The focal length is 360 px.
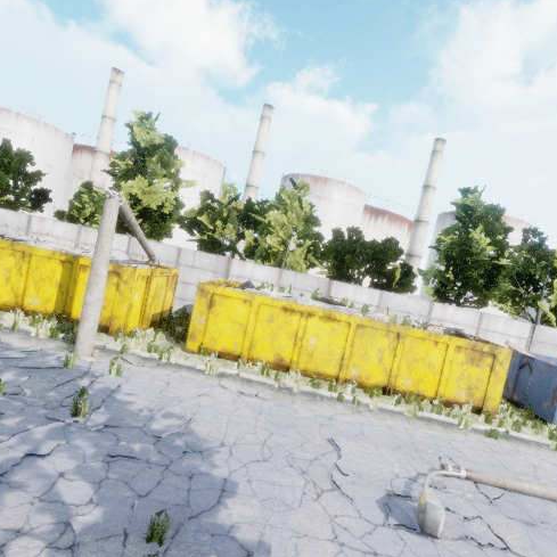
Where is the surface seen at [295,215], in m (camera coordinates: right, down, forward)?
(1.08, -3.80, 22.26)

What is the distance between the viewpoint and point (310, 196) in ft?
164

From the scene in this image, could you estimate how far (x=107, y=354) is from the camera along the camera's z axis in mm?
11450

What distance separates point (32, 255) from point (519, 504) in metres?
16.3

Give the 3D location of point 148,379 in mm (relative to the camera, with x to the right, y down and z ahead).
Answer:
(-3538, 2785, 10061)

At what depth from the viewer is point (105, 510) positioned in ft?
16.2

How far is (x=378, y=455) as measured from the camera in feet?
26.8

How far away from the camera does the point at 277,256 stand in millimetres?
23511

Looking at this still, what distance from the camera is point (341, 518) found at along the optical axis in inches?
226

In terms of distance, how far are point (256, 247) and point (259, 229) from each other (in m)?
1.39

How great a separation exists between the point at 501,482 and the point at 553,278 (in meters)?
22.7

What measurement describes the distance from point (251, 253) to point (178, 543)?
18638 millimetres

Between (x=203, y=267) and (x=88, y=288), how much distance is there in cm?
1003

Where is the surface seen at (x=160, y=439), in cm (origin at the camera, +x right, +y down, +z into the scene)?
(-229, 313, 711)

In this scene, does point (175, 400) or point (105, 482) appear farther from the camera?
point (175, 400)

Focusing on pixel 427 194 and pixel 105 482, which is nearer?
pixel 105 482

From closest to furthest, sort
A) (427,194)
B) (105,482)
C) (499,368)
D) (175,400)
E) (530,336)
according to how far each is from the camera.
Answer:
(105,482), (175,400), (499,368), (530,336), (427,194)

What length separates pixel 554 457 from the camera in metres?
10.3

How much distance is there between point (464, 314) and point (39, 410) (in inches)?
784

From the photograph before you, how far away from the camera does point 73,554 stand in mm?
4231

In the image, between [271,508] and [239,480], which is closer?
[271,508]

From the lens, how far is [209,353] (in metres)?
13.6

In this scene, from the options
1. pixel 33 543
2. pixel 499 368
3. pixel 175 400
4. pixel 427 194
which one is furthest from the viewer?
pixel 427 194
